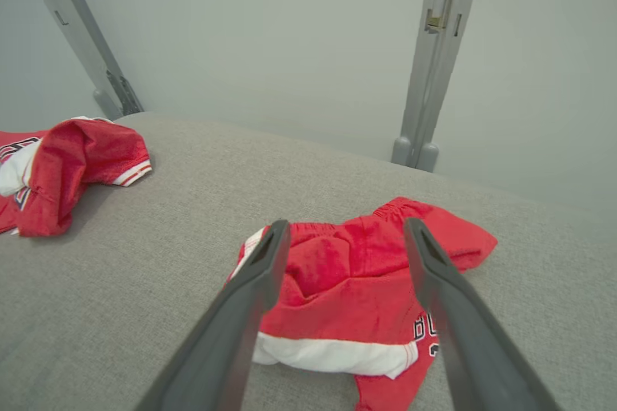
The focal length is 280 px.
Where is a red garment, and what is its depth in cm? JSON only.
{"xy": [91, 152], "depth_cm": 33.1}
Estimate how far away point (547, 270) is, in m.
0.29
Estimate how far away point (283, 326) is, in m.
0.16
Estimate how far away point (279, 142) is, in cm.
45.7
